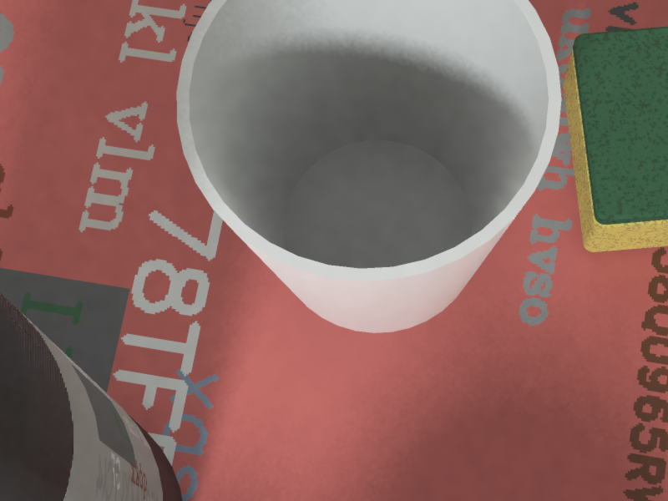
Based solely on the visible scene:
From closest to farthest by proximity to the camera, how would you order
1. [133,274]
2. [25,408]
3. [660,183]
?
[25,408], [660,183], [133,274]

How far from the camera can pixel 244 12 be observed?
369mm

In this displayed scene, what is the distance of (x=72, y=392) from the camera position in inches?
11.78

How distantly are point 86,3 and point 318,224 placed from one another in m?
0.109

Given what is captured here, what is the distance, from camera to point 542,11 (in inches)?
18.70

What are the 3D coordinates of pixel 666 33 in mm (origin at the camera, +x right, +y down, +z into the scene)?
(98, -64, 433)

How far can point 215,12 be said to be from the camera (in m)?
0.358

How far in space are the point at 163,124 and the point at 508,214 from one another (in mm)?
164

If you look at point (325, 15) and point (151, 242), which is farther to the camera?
point (151, 242)

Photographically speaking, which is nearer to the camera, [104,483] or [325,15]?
[104,483]

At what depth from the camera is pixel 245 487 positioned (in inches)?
17.20

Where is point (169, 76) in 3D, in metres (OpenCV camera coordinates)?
(-0.053, -0.056, 0.475)

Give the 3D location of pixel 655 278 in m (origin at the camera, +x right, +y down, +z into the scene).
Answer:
(0.098, 0.009, 0.448)

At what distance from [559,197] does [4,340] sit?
0.786 feet

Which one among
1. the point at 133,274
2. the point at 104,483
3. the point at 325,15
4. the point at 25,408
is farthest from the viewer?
the point at 133,274

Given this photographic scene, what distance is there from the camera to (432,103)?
0.430 metres

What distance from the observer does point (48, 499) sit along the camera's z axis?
0.277 meters

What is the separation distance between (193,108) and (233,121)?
0.037 metres

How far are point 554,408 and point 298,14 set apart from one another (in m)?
0.142

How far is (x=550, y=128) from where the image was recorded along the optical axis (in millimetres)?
345

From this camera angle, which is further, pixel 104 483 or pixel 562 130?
pixel 562 130

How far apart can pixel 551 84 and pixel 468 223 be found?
109 millimetres

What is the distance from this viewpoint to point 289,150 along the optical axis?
0.440 m
